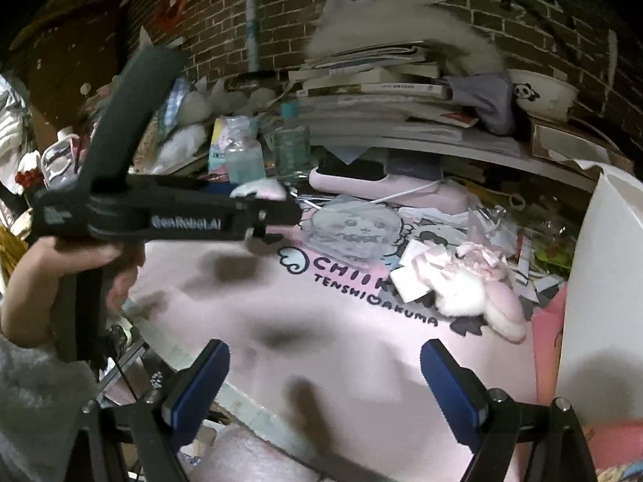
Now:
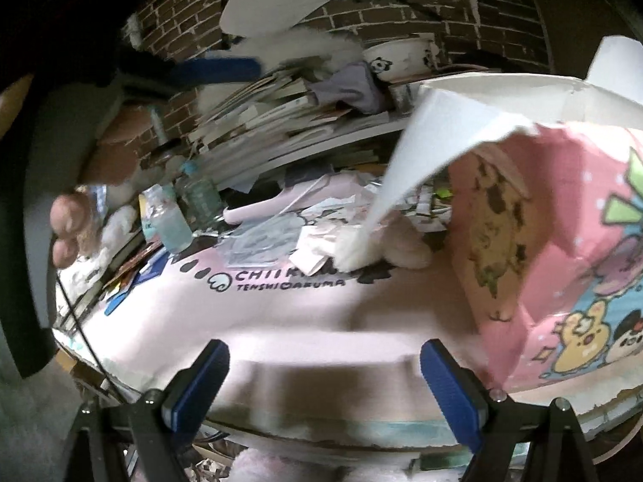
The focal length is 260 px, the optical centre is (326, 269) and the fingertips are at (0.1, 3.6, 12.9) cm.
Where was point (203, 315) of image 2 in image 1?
[267, 296]
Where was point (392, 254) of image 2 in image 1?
[494, 314]
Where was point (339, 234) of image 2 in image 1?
[455, 274]
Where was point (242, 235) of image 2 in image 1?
[327, 209]
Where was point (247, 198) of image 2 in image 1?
[342, 167]
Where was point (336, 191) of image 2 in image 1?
[443, 204]
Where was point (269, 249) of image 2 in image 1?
[358, 241]
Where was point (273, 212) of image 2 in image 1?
[368, 196]
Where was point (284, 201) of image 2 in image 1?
[385, 190]
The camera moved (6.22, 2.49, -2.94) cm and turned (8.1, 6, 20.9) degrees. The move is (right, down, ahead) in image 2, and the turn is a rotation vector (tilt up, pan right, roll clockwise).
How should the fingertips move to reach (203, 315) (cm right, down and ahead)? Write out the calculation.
Same point in image 1: (267, 296)
Lens distortion: too large to triangulate
Estimated depth ≈ 21.8 cm
Right of the camera ≈ -11.3 cm
Down from the camera ≈ 4.3 cm
From the fingertips = (right, down, depth) - fingertips = (-11.3, 4.3, 21.8) - (0.1, 3.6, 12.9) = (-11.4, 0.7, 8.9) cm
Between the fingers? no
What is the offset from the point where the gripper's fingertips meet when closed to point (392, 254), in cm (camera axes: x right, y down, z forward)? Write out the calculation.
Same point in image 1: (494, 314)
Lens distortion: too large to triangulate
Estimated depth ≈ 19.5 cm
Right of the camera ≈ 5.2 cm
Down from the camera ≈ -1.2 cm
From the fingertips = (right, down, depth) - fingertips = (5.2, -1.2, 19.5) - (0.1, 3.6, 12.9) = (5.1, -4.8, 6.6) cm
Between the fingers? no
